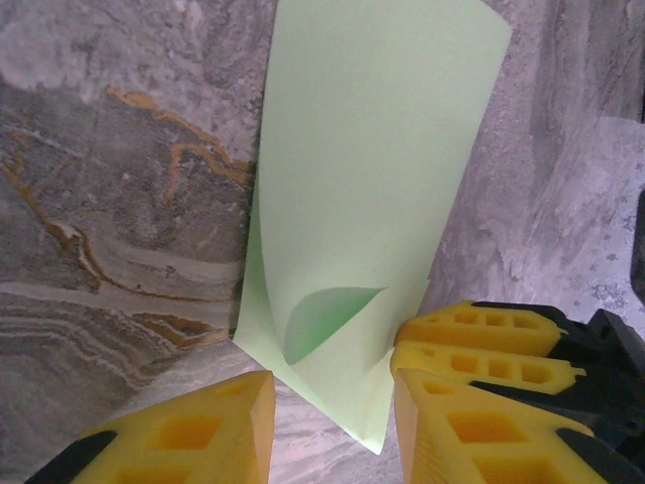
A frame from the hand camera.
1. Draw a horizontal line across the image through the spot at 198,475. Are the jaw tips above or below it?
above
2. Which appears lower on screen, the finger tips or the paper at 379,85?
the finger tips
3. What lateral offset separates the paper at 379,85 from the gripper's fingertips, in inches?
0.5 in right
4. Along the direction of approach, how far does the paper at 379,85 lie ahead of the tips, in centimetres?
4.8 cm
